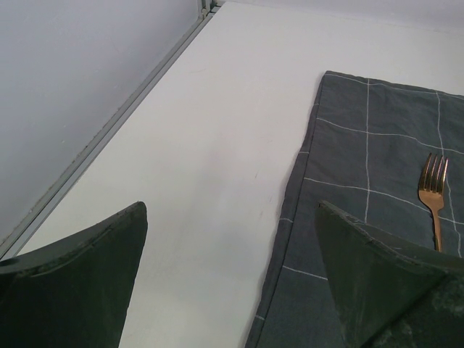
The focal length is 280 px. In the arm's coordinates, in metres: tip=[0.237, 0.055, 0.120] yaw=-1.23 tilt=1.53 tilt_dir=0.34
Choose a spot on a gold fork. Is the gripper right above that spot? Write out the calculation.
Gold fork: at (433, 174)
Where the gripper would land: (233, 277)
Error right in the image ≈ 0.212 m
Error up in the image ≈ 0.102 m
Image right, in the arm's axes = (cos(yaw), sin(yaw)) = (cos(-1.23), sin(-1.23)) = (0.334, -0.942)
Image up, in the arm's axes = (-sin(yaw), cos(yaw)) = (0.942, 0.334)
Move = error right × image right + error up × image up = 0.212 × (0.334, -0.942) + 0.102 × (0.942, 0.334) = (0.167, -0.166) m
Target = tip + move = (0.237, 0.055) + (0.167, -0.166) = (0.404, -0.111) m
Distance to move = √(0.167² + (-0.166)²) = 0.235 m
Lined up (within 0.02 m)? 0.235 ≥ 0.02, so no
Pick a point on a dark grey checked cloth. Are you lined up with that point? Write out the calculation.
Dark grey checked cloth: at (374, 130)
Where the gripper would land: (233, 277)
Error right in the image ≈ 0.171 m
Error up in the image ≈ 0.170 m
Image right, in the arm's axes = (cos(yaw), sin(yaw)) = (cos(-1.23), sin(-1.23)) = (0.334, -0.942)
Image up, in the arm's axes = (-sin(yaw), cos(yaw)) = (0.942, 0.334)
Move = error right × image right + error up × image up = 0.171 × (0.334, -0.942) + 0.170 × (0.942, 0.334) = (0.217, -0.104) m
Target = tip + move = (0.237, 0.055) + (0.217, -0.104) = (0.454, -0.049) m
Distance to move = √(0.217² + (-0.104)²) = 0.241 m
Lined up (within 0.02 m)? 0.241 ≥ 0.02, so no
